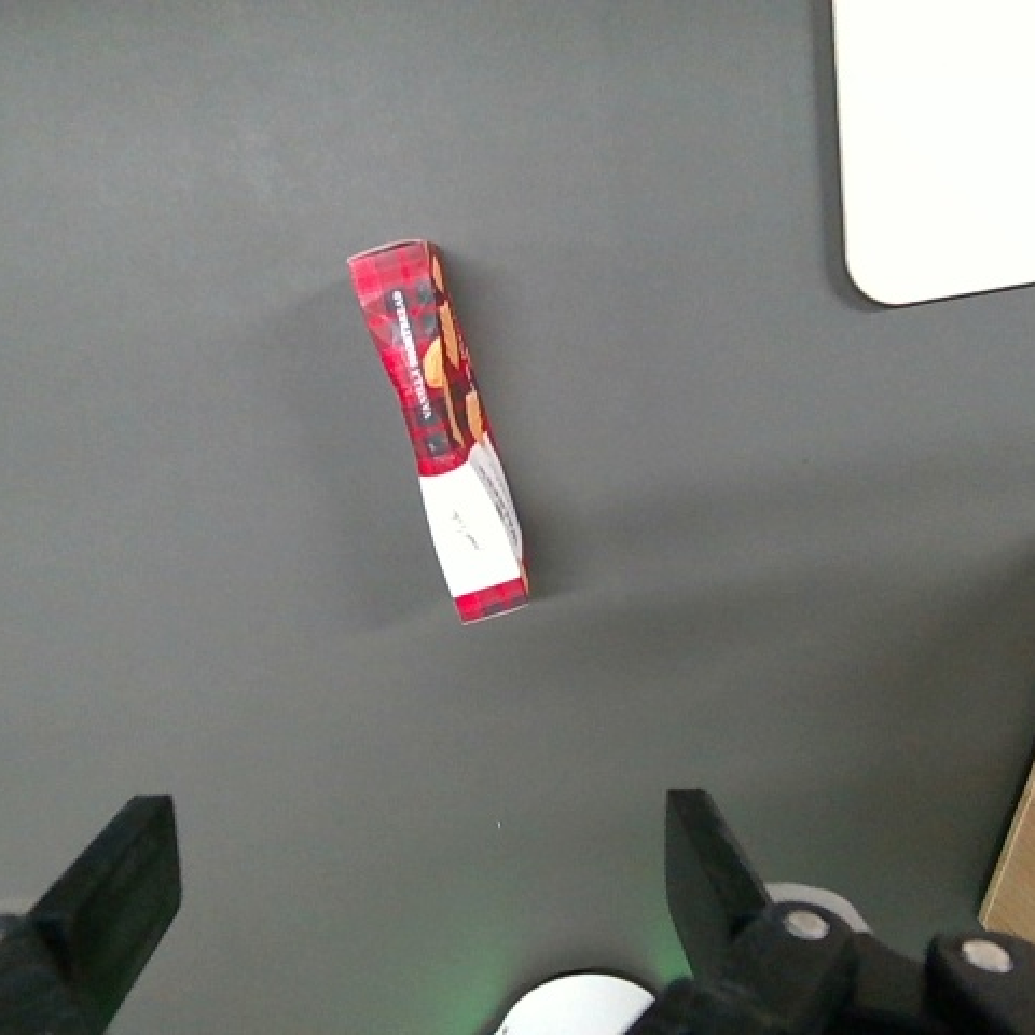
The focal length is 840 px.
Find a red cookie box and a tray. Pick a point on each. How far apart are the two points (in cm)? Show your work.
Red cookie box: pixel (440, 432), depth ≈ 46.2 cm
Tray: pixel (1010, 152), depth ≈ 50.5 cm
Gap across the image ≈ 38.6 cm
Depth gap = 50.5 - 46.2 = 4.3 cm
Total distance = sqrt(gap across the image^2 + depth gap^2) = sqrt(38.6^2 + 4.3^2) = 38.8 cm
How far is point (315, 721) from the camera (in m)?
0.61
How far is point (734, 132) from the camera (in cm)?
50.4
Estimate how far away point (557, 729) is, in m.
0.62
